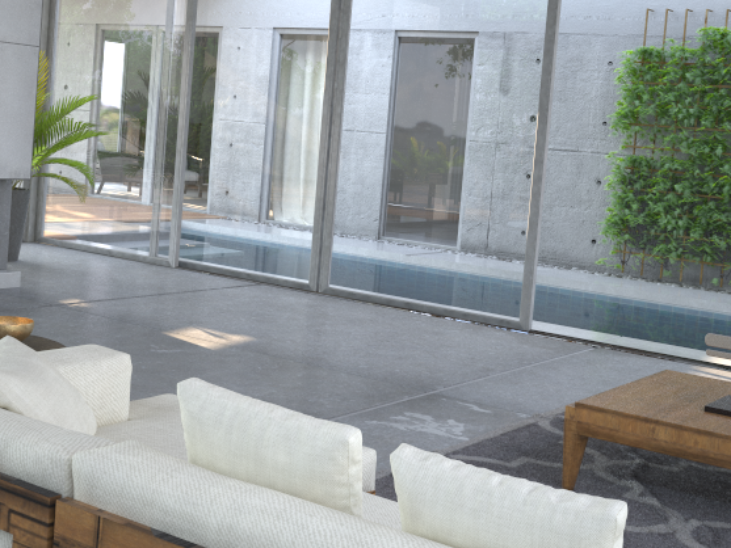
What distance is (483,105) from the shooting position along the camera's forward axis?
828 centimetres

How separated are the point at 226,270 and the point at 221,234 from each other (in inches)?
12.3

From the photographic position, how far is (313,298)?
8887 millimetres

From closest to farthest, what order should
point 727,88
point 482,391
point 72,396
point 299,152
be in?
point 72,396 < point 482,391 < point 299,152 < point 727,88

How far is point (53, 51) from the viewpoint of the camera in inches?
420

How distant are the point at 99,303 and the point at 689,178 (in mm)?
6295

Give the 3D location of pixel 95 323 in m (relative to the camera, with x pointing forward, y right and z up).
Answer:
(7.12, -1.66, -0.30)

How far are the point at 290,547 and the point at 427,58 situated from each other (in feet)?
21.5

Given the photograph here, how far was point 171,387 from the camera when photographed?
18.5ft

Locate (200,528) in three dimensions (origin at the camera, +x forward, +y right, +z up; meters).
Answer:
(2.49, -0.35, -0.54)

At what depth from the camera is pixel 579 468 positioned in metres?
4.53

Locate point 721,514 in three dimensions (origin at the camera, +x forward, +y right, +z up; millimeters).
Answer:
(4398, 1306, -881)

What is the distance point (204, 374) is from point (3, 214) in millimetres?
2944

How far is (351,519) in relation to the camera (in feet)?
7.83

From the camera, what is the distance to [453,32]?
8.39m

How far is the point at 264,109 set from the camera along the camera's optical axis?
940 centimetres

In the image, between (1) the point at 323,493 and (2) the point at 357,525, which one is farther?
(1) the point at 323,493

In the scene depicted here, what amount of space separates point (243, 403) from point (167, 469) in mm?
226

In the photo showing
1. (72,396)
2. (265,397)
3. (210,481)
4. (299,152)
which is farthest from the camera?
(299,152)

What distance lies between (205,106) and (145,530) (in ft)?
24.7

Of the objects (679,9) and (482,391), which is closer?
(482,391)

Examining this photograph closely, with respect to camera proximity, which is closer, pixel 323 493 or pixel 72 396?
pixel 323 493

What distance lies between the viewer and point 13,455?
2.81 metres
